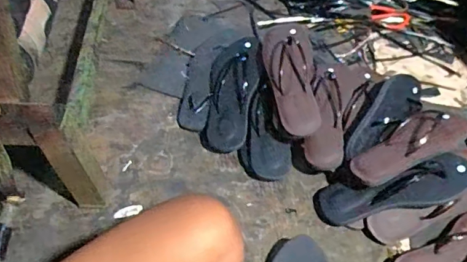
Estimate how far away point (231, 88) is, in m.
0.864
